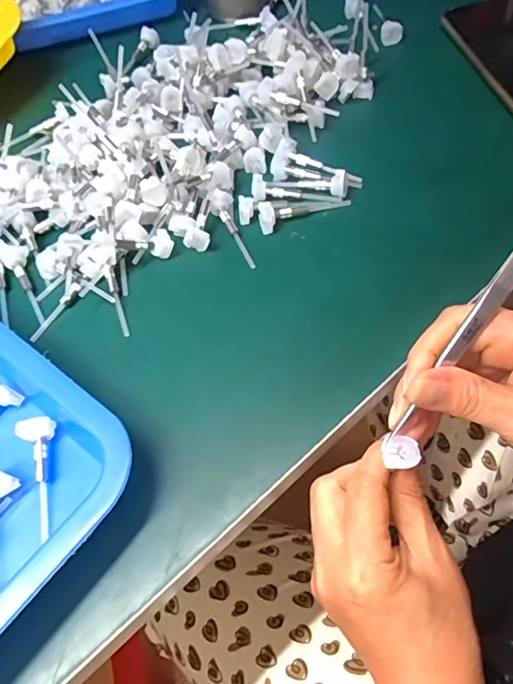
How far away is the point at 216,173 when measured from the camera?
36.8 centimetres

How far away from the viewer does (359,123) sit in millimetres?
409

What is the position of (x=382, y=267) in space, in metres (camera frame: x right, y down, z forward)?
(0.087, -0.051, 0.333)

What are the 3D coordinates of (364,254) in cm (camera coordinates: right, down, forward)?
(7.6, -6.1, 34.2)

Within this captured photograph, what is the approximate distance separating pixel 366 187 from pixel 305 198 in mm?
48

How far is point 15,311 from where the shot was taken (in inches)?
13.84

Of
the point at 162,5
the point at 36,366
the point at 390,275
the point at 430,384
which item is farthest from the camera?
the point at 162,5

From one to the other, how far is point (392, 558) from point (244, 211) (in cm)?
25.1

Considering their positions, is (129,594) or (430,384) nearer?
(430,384)

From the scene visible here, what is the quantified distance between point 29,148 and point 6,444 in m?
0.263

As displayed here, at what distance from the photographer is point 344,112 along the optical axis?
412mm

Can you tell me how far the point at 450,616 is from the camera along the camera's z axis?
214mm

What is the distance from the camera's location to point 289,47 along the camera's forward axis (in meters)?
0.421

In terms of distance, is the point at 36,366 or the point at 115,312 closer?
the point at 36,366

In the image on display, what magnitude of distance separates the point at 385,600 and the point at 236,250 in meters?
0.238

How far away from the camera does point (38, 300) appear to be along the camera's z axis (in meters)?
0.354

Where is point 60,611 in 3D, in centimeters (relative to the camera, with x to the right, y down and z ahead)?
(-9.5, 13.2, 24.6)

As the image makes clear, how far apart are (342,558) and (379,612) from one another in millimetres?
28

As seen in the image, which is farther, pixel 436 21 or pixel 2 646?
pixel 436 21

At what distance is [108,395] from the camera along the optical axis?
307 mm

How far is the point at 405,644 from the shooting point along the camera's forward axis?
21.0cm

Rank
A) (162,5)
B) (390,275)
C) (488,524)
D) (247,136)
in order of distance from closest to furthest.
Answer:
(390,275), (247,136), (488,524), (162,5)

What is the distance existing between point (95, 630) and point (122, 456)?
82mm
